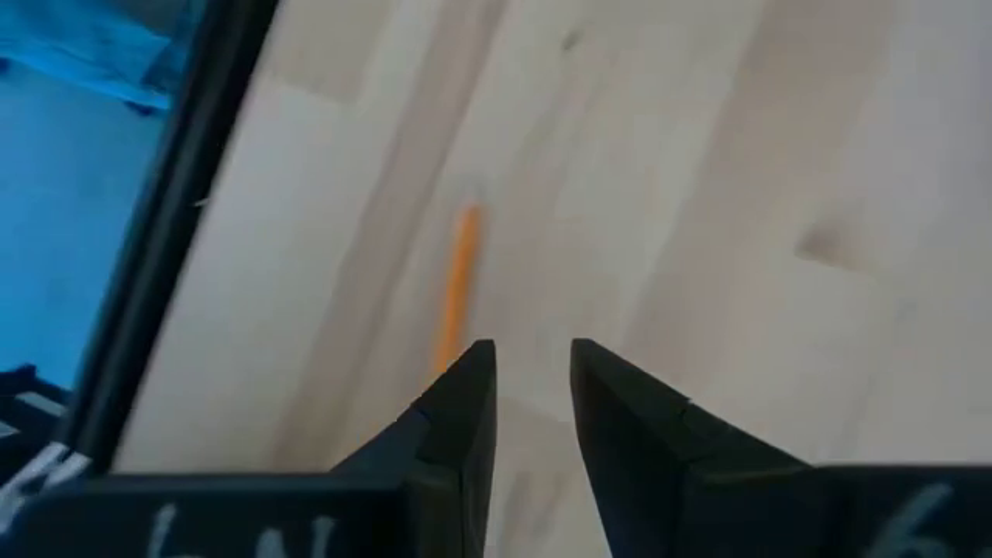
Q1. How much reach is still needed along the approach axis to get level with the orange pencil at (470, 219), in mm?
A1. about 108 mm

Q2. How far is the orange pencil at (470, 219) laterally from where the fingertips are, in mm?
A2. left: 20 mm

